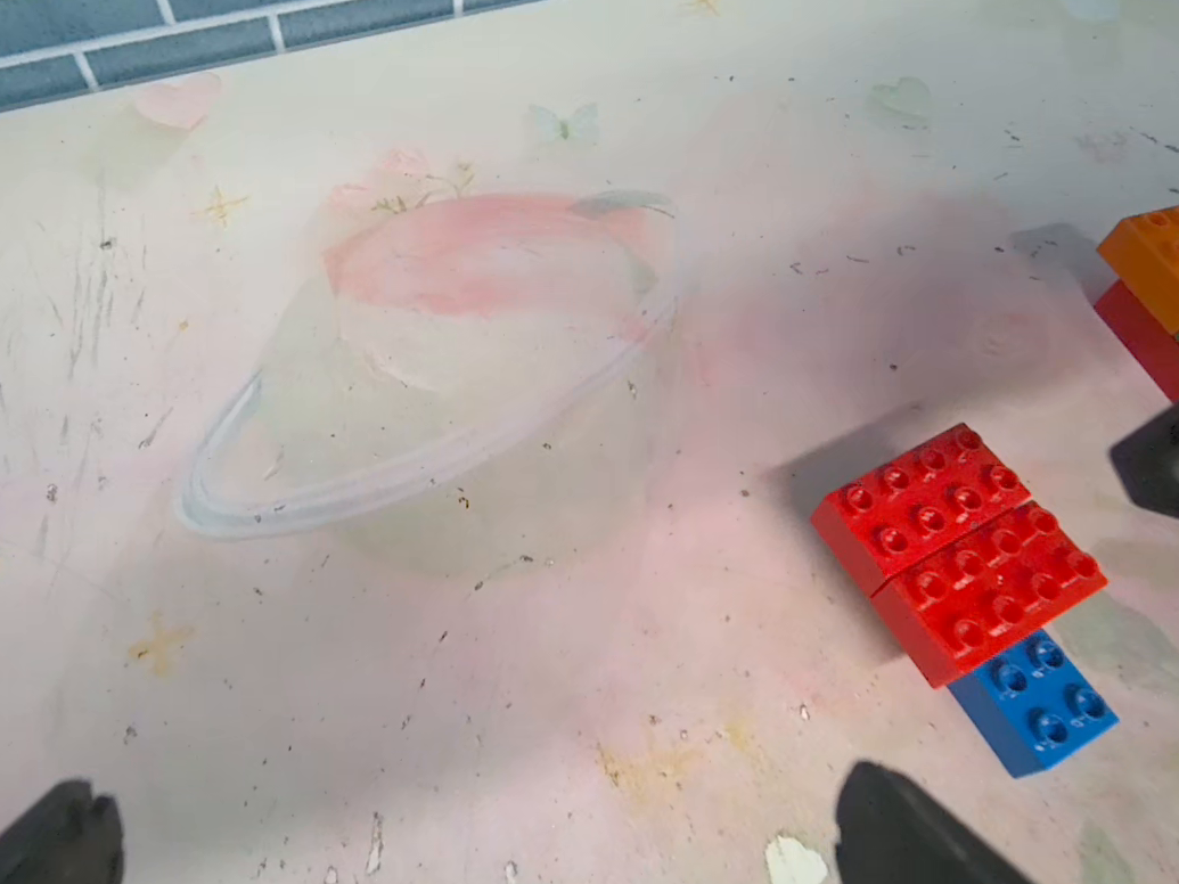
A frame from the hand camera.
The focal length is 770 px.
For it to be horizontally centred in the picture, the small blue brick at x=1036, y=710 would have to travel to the left.
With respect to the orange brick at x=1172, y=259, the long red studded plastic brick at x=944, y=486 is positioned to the left in the frame.
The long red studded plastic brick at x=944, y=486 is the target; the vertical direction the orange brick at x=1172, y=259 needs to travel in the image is down.
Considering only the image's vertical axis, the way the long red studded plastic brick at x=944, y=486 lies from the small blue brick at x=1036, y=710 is up.
